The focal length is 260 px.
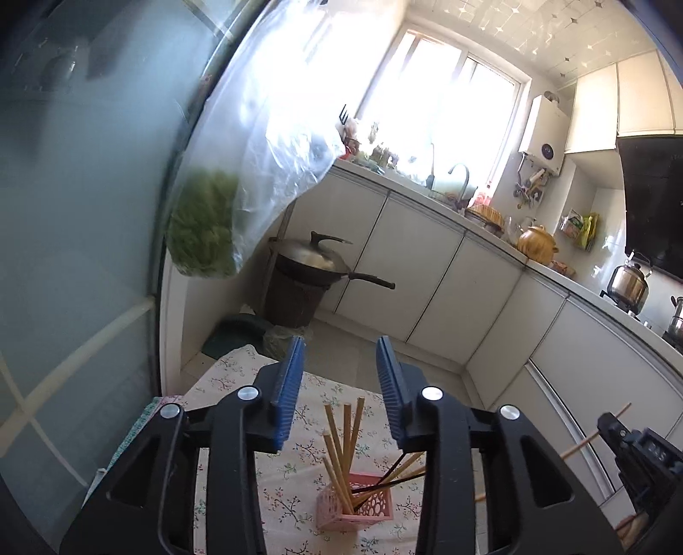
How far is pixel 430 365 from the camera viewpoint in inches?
53.83

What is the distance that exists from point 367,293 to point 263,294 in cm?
51.6

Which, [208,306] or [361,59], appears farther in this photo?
[361,59]

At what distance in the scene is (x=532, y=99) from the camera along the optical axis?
124.9cm

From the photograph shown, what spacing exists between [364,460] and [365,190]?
1.028m

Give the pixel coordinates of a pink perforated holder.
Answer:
(356, 510)

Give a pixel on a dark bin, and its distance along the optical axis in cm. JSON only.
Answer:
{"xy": [307, 273], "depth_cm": 94.7}

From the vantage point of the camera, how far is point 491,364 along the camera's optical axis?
1.107m

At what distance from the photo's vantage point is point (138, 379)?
326 mm

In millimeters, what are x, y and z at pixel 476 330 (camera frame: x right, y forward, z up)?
(727, 1265, -275)

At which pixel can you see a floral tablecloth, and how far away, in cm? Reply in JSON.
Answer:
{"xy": [295, 490], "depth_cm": 30.9}

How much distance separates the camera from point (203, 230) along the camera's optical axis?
212mm

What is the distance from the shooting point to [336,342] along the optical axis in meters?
1.260

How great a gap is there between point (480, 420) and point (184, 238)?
25.0cm

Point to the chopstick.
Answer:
(593, 435)

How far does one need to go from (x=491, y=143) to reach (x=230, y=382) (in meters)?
2.074

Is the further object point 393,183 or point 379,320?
point 379,320

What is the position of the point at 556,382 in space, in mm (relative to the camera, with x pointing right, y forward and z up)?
(782, 662, -378)

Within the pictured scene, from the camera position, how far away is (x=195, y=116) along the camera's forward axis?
24.2 cm

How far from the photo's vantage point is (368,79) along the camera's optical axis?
1466 millimetres

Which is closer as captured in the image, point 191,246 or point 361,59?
point 191,246
